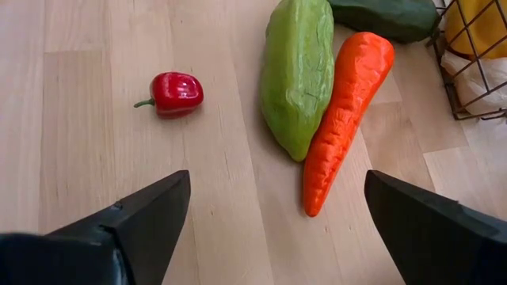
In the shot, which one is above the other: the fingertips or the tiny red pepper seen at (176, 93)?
The tiny red pepper seen at (176, 93).
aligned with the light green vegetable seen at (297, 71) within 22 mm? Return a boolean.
False
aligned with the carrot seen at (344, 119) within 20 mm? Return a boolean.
False
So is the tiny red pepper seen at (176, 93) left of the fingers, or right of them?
Left.
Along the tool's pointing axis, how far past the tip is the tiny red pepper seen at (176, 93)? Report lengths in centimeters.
~7.6 cm.
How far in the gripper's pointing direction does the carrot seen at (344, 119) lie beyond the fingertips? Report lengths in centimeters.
~7.5 cm.
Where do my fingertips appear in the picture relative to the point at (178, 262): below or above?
Above.
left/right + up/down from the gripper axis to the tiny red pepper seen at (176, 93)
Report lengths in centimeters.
Left 6.1 cm; up 2.7 cm.
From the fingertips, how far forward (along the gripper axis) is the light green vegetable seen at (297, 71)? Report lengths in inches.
~3.0 in.
